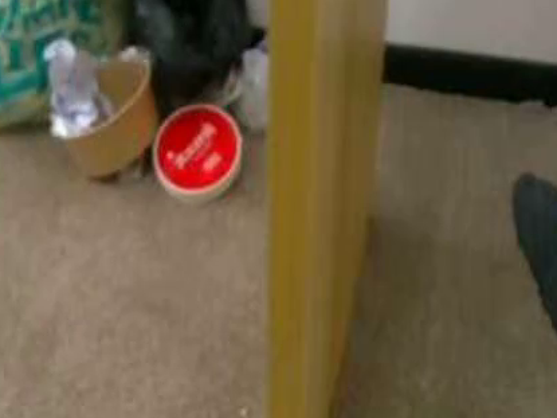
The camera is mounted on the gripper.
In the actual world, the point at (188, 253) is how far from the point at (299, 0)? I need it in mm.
Roughly 481 mm.
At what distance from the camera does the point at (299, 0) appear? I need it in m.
About 0.314 m.
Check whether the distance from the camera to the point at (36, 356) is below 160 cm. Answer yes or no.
Yes
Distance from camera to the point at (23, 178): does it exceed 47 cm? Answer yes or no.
Yes
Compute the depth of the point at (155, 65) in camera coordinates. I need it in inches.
Around 34.3 in.
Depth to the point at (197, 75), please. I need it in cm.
88.4 cm, roughly.
